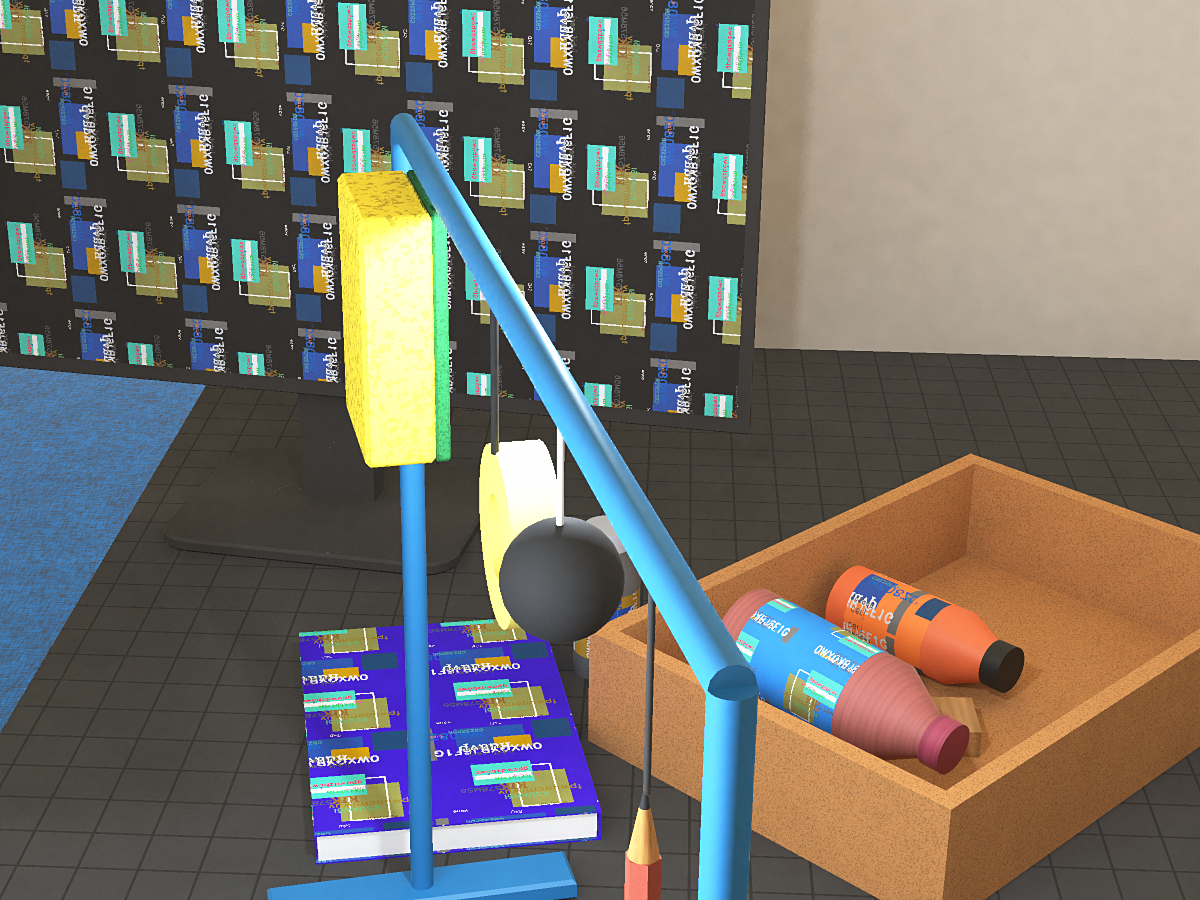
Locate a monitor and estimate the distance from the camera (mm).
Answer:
[236, 228], 1438 mm

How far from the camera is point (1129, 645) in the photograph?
134.3 cm

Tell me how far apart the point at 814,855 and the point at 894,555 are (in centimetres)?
32.6

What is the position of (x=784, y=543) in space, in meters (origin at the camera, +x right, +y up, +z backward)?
(0.118, -0.060, -1.312)

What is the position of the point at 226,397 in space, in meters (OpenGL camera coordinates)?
(-0.315, 0.044, -1.725)

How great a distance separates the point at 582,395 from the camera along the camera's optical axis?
60.9 centimetres

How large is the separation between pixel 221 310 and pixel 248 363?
0.043 m

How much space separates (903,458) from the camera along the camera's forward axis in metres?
1.627

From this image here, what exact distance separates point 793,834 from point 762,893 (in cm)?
4.5

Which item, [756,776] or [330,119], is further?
[330,119]

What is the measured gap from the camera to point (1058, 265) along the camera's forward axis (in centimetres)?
180.8

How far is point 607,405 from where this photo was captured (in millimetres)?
1434

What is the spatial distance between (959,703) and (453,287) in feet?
1.494

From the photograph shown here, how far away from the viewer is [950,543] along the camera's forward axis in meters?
1.442

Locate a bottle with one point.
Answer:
(842, 683)

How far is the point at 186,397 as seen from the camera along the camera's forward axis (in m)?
3.765

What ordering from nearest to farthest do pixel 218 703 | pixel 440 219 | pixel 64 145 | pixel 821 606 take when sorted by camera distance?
pixel 440 219
pixel 218 703
pixel 821 606
pixel 64 145

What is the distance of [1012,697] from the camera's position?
127.9 cm

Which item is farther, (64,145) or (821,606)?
(64,145)
